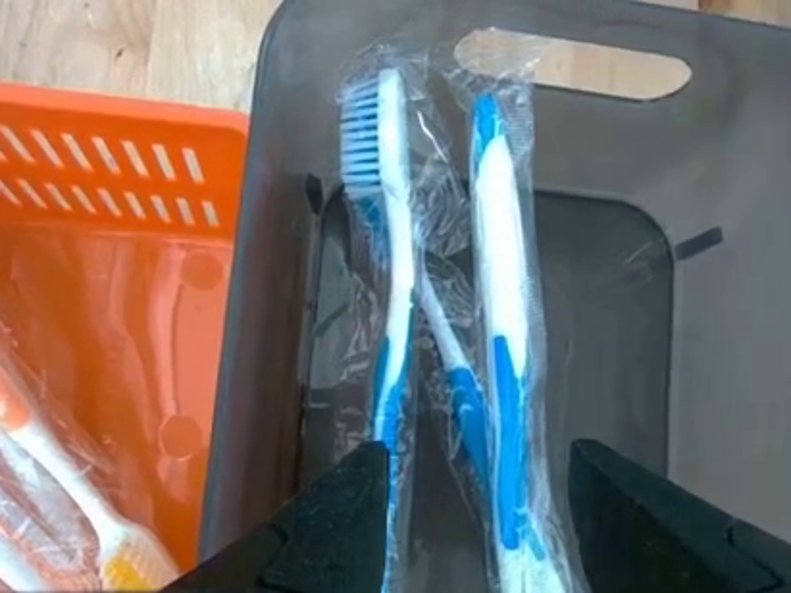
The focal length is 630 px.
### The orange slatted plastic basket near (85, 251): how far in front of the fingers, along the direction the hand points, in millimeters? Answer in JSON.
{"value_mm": 90}

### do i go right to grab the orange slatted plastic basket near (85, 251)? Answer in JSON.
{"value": false}

